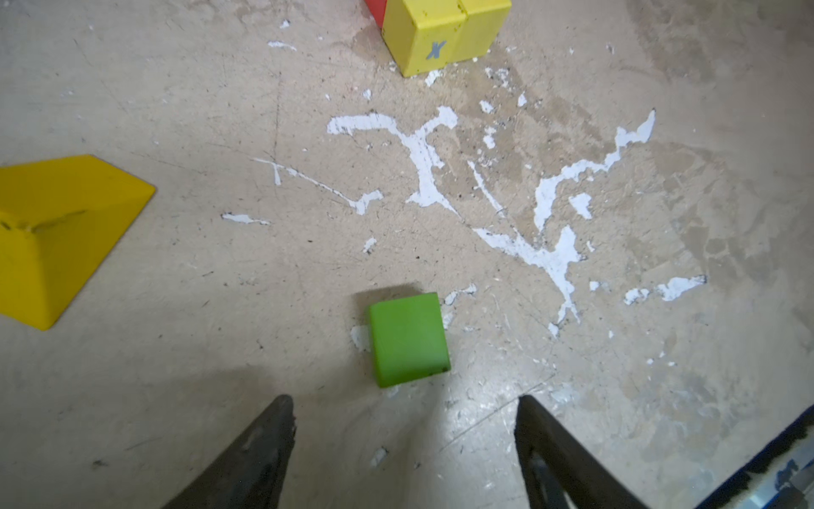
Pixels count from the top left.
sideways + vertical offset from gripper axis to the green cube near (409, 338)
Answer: Before approaching the green cube near (409, 338), the arm must first move 0.1 inches right and 0.3 inches up.
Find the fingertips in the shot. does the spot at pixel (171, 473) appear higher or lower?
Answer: In the shot, the spot at pixel (171, 473) appears lower than the fingertips.
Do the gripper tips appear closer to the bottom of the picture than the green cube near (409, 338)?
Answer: Yes.
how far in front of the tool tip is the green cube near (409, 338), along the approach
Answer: Counting only the direction the gripper points, the green cube near (409, 338) is ahead of the jaw tips by 1.0 inches.
